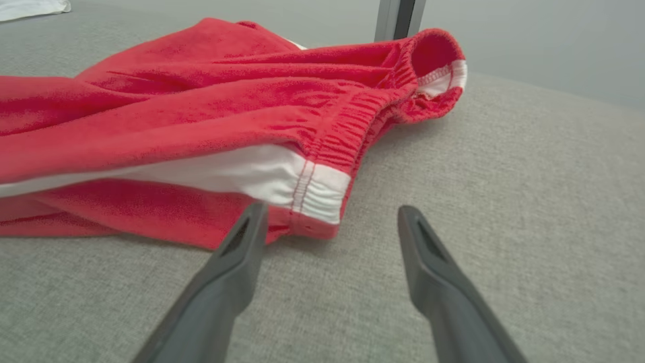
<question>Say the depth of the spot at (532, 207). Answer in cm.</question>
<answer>17.0</answer>
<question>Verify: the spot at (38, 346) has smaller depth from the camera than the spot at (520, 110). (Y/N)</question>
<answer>Y</answer>
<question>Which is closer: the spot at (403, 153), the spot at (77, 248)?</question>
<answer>spot at (77, 248)</answer>
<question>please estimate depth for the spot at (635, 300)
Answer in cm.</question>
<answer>13.2</answer>
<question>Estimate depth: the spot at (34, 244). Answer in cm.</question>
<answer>14.2</answer>
